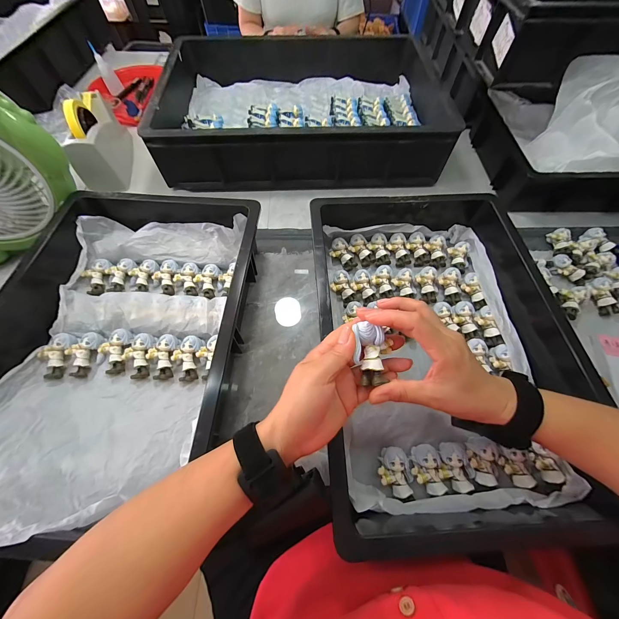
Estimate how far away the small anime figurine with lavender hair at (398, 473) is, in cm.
31.4
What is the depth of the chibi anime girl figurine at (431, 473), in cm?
31.7
